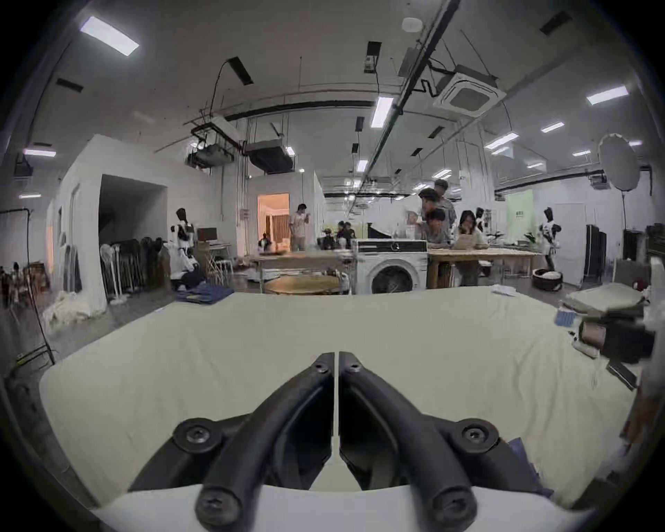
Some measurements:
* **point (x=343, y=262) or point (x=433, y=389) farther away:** point (x=343, y=262)
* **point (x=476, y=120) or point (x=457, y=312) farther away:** point (x=476, y=120)
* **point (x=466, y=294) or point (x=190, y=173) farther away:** point (x=190, y=173)
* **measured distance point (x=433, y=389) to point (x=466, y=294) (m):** 0.78
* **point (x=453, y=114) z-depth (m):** 4.47
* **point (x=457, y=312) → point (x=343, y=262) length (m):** 1.09
